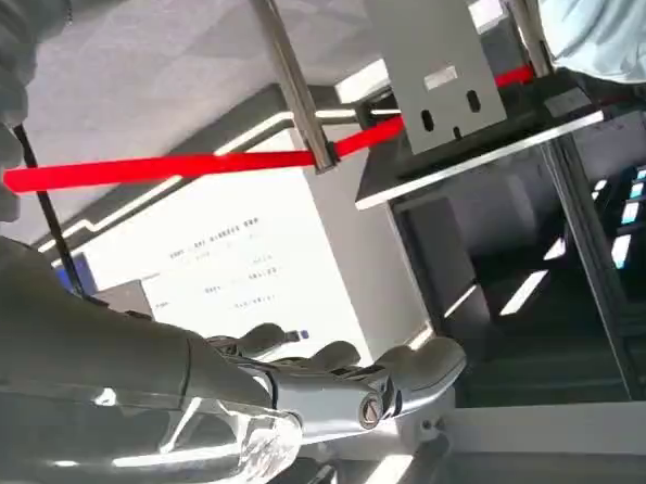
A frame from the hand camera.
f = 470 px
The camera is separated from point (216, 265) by 379.2 centimeters.
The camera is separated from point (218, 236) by 372.4 centimeters.
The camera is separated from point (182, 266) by 403.5 centimeters.
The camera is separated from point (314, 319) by 335.9 centimeters.
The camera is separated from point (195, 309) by 404.0 centimeters.
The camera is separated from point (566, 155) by 309.2 centimeters.
